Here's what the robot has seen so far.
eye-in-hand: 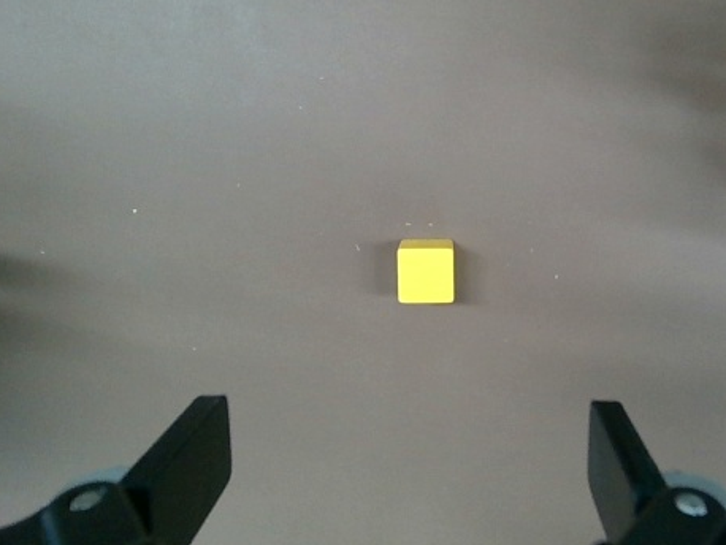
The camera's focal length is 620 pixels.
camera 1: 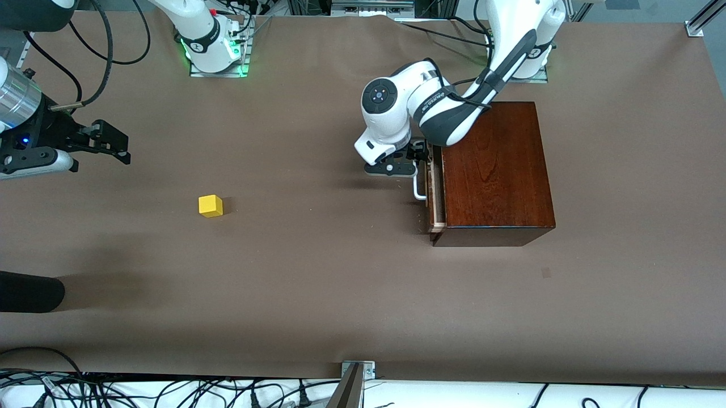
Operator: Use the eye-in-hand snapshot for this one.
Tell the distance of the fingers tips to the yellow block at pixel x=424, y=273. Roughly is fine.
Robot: Around 378mm to the yellow block at pixel x=424, y=273.
